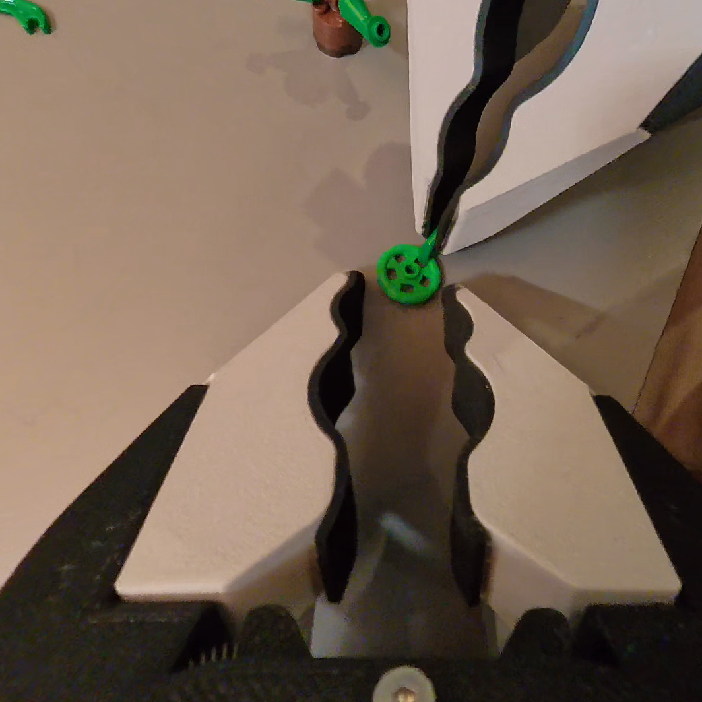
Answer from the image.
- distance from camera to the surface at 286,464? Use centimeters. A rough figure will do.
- 8 cm.
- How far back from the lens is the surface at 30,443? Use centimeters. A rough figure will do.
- 15 cm.
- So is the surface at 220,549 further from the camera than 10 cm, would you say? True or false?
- False.
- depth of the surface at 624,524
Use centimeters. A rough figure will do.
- 7 cm.
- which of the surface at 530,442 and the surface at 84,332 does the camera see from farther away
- The surface at 84,332.
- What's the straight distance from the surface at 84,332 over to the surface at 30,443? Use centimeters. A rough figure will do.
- 3 cm.
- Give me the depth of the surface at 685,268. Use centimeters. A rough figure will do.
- 16 cm.
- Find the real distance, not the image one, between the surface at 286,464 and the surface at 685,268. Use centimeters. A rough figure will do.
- 15 cm.
